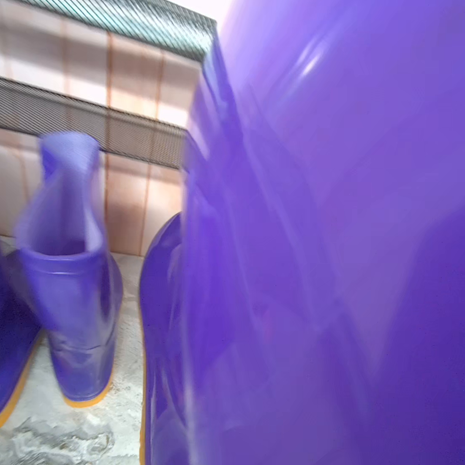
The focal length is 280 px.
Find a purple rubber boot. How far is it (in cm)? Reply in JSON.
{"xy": [70, 267], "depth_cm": 17.7}
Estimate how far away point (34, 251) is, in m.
0.173
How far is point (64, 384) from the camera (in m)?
0.312
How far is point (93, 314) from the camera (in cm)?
22.3
